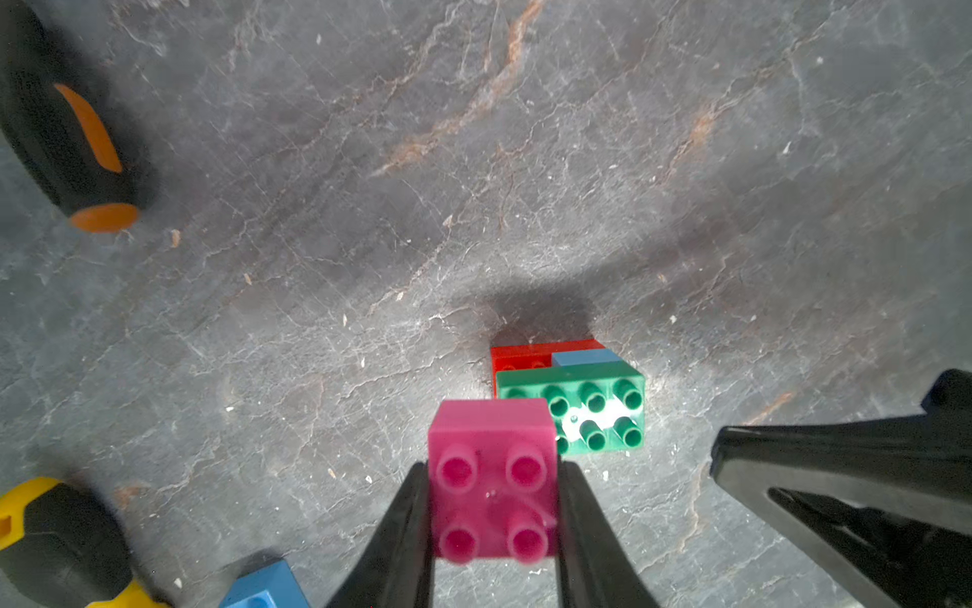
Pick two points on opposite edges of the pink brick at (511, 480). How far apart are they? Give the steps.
True size ≈ 2.8 cm
Opposite edges: (430, 482), (556, 480)
Apparent size = √((556 - 430)² + (482 - 480)²) = 126 px
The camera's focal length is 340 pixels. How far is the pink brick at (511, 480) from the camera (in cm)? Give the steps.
Distance from the camera = focal length · true size / apparent size = 340 · 2.8 / 126 = 7.6 cm
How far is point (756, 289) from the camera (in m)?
0.115
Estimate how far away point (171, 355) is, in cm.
11.8
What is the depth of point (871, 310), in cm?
11.5
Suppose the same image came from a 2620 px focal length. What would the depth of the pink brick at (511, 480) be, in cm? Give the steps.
Distance from the camera = focal length · true size / apparent size = 2620 · 2.8 / 126 = 58.2 cm
